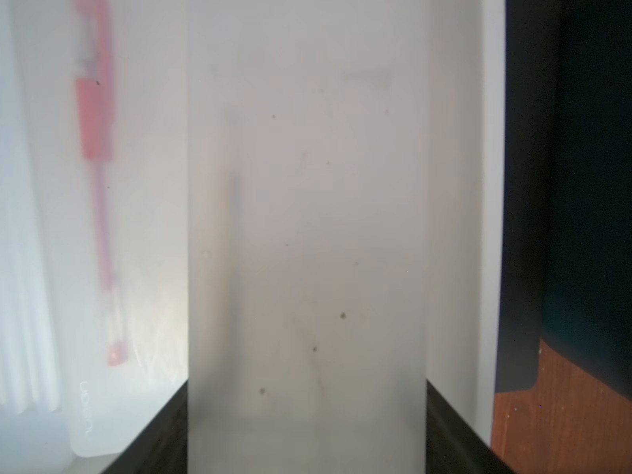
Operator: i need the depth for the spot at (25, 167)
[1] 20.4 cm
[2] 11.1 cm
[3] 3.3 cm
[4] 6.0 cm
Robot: [2] 11.1 cm
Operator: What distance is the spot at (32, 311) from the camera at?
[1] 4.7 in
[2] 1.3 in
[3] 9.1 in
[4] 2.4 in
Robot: [1] 4.7 in
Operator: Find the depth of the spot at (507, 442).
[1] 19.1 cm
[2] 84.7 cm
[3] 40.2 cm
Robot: [1] 19.1 cm
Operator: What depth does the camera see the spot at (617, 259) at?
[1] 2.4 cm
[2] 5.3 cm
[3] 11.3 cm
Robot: [3] 11.3 cm
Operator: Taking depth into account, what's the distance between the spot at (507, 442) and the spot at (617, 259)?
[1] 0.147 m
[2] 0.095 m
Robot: [1] 0.147 m
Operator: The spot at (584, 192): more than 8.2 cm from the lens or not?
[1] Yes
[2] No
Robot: [1] Yes
